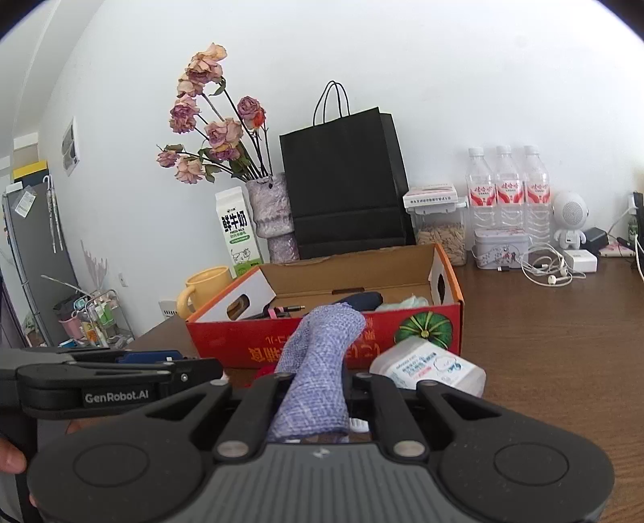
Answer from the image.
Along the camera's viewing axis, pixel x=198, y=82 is 437 millimetres out.
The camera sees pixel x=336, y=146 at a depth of 566 millimetres.
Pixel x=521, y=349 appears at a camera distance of 273 millimetres.
